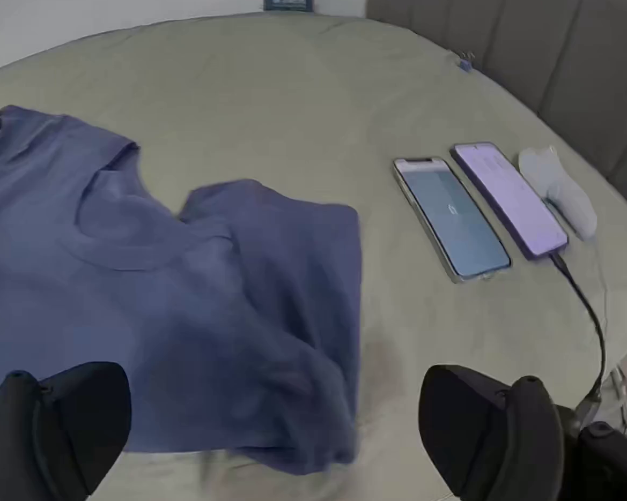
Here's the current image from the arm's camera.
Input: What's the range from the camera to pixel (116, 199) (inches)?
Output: 9.1
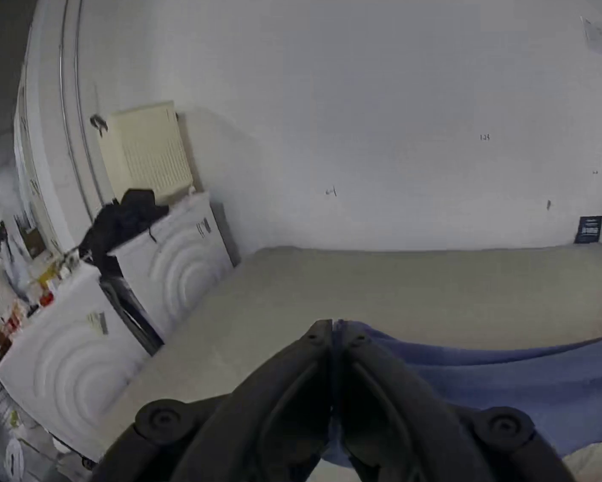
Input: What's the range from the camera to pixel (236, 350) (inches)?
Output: 26.5
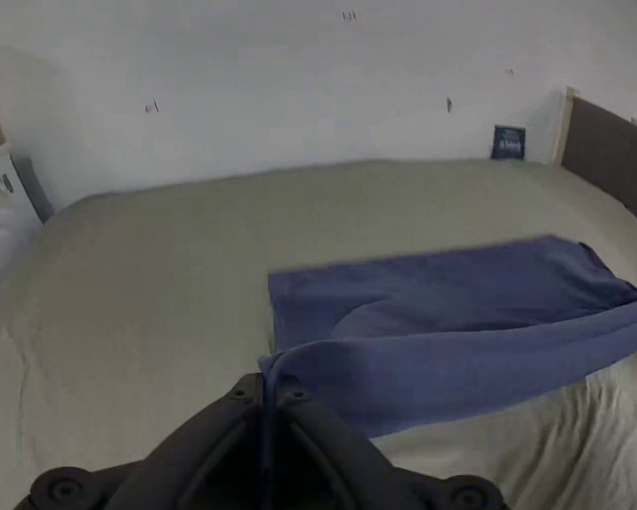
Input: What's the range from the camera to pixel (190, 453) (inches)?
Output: 2.2
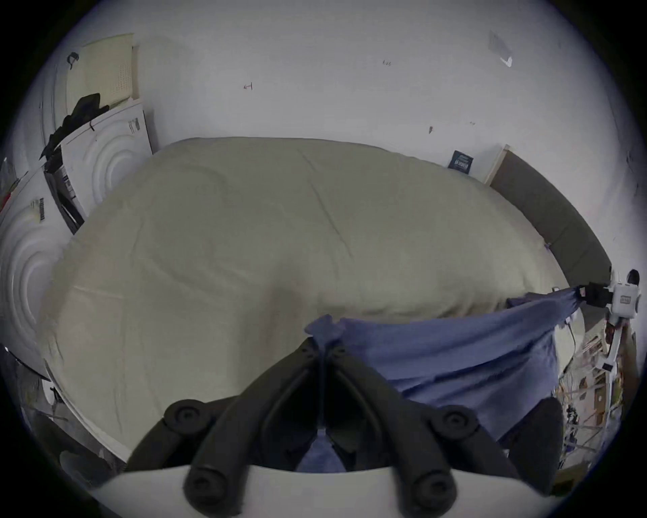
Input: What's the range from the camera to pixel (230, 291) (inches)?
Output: 9.9
